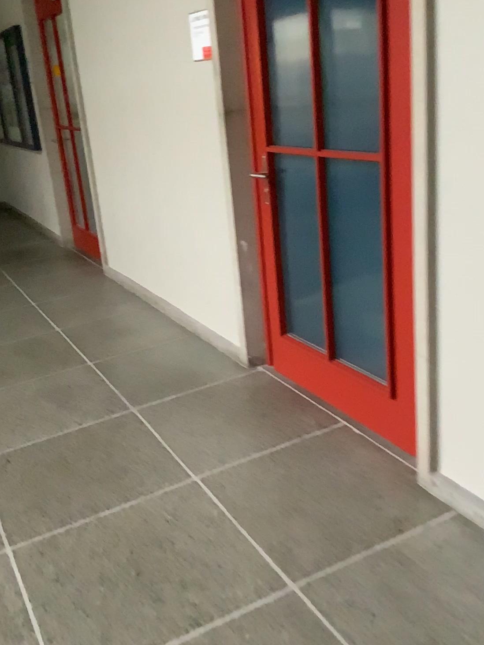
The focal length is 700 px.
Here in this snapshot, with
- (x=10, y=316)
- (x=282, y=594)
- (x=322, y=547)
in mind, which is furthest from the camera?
(x=10, y=316)

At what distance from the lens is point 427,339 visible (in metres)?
2.32

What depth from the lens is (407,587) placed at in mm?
2035

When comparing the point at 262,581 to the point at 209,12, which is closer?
the point at 262,581

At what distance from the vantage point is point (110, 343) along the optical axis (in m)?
4.03

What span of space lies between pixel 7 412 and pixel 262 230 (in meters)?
1.47

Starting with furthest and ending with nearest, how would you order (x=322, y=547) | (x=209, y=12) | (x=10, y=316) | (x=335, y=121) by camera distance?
1. (x=10, y=316)
2. (x=335, y=121)
3. (x=209, y=12)
4. (x=322, y=547)

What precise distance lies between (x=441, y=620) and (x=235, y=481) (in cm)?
90

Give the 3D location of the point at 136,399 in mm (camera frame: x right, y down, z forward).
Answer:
(-495, 359, 3306)

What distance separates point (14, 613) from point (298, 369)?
1610 millimetres

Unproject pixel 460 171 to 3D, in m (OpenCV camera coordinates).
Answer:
(0.63, -0.43, 2.00)

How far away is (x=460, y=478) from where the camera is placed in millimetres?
2339

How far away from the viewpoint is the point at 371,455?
268cm

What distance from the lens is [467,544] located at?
219cm

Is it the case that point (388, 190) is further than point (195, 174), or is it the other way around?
point (195, 174)

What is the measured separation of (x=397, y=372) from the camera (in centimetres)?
258

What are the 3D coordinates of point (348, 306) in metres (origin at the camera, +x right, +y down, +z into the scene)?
(0.49, -0.07, 3.22)

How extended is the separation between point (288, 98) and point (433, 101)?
188 centimetres

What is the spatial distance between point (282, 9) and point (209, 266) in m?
1.53

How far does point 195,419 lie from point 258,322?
1.98 ft

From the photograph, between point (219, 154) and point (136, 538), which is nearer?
point (136, 538)

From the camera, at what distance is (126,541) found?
2.34 m

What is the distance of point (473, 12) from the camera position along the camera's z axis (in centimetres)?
181
